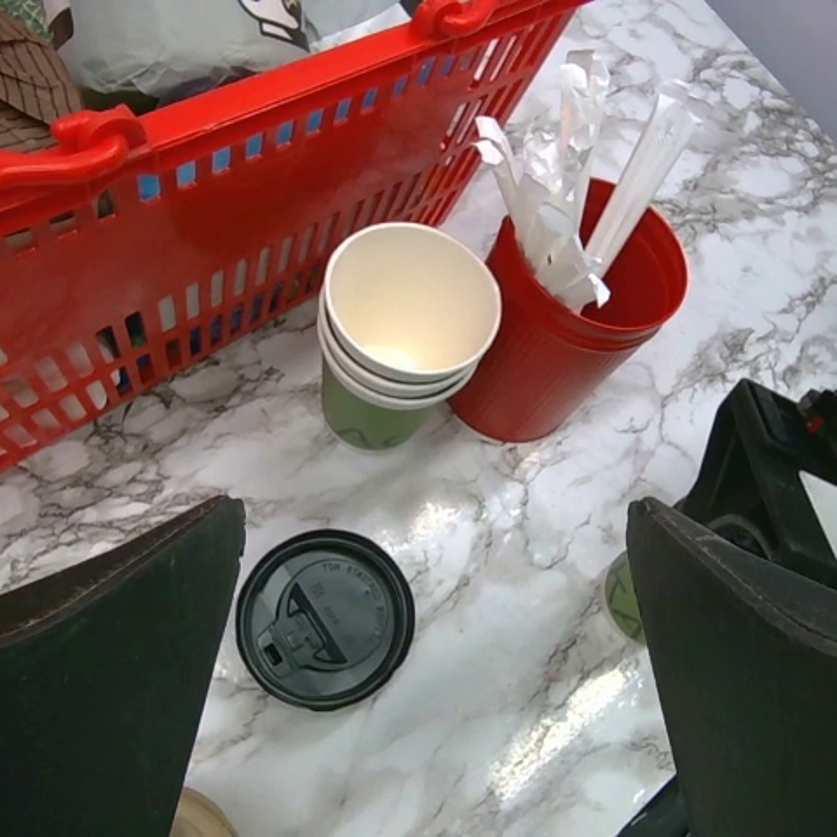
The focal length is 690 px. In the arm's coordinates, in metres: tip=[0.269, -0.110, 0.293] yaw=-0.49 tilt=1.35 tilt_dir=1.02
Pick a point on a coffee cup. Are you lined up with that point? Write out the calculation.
Coffee cup: pixel (619, 597)
Going straight down, the gripper lands at: (323, 664)
Gap right in the picture ≈ 0.185 m
Gap up in the picture ≈ 0.050 m
Picture right, in the arm's axes = (cos(yaw), sin(yaw)) = (cos(-0.49), sin(-0.49)) = (0.882, -0.471)
Picture up, in the arm's axes = (-sin(yaw), cos(yaw)) = (0.471, 0.882)
Move = gap right × picture right + gap up × picture up = 0.185 × (0.882, -0.471) + 0.050 × (0.471, 0.882) = (0.187, -0.043) m
Target = tip + move = (0.269, -0.110) + (0.187, -0.043) = (0.456, -0.153) m
Length of the move = √(0.187² + (-0.043)²) = 0.192 m
Lined up (within 0.02 m)? 0.192 ≥ 0.02, so no
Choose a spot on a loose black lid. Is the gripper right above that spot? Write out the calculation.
Loose black lid: pixel (325, 618)
Going straight down, the gripper lands at: (323, 664)
Gap right in the picture ≈ -0.002 m
Gap up in the picture ≈ 0.024 m
Picture right, in the arm's axes = (cos(yaw), sin(yaw)) = (cos(-0.49), sin(-0.49)) = (0.882, -0.471)
Picture up, in the arm's axes = (-sin(yaw), cos(yaw)) = (0.471, 0.882)
Move = gap right × picture right + gap up × picture up = -0.002 × (0.882, -0.471) + 0.024 × (0.471, 0.882) = (0.010, 0.022) m
Target = tip + move = (0.269, -0.110) + (0.010, 0.022) = (0.279, -0.088) m
Length of the move = √(0.010² + 0.022²) = 0.024 m
Lined up (within 0.02 m)? 0.024 ≥ 0.02, so no
